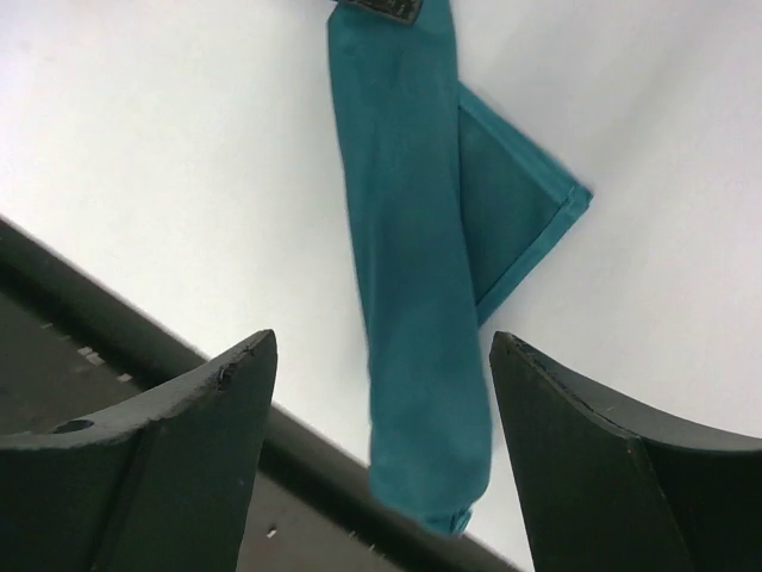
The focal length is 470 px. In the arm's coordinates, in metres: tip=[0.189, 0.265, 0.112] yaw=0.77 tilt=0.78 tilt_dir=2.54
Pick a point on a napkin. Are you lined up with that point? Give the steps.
Napkin: pixel (411, 310)
Where the gripper would land if lowered vertically: (412, 307)
Gap right in the picture ≈ -0.001 m
Gap up in the picture ≈ -0.001 m
Picture right, in the arm's axes = (cos(yaw), sin(yaw)) = (cos(0.77), sin(0.77)) = (0.718, 0.696)
Picture up, in the arm's axes = (-sin(yaw), cos(yaw)) = (-0.696, 0.718)
Move = gap right × picture right + gap up × picture up = -0.001 × (0.718, 0.696) + (-0.001) × (-0.696, 0.718) = (0.000, -0.001) m
Goal = tip + move = (0.189, 0.265) + (0.000, -0.001) = (0.189, 0.264) m
Distance to move = √(0.000² + (-0.001)²) = 0.001 m
Lined up (within 0.02 m)? 0.001 < 0.02, so yes
